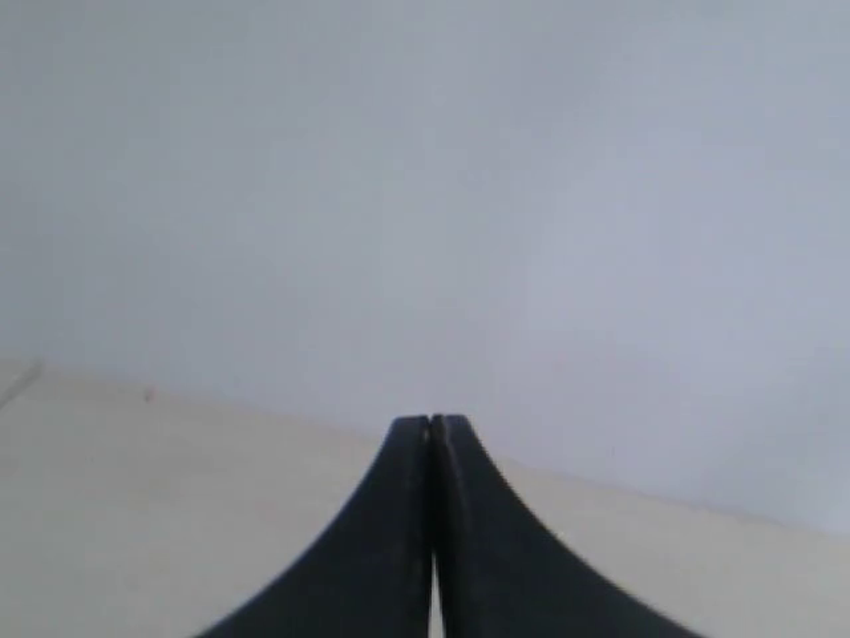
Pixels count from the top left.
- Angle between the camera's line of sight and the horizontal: 26 deg
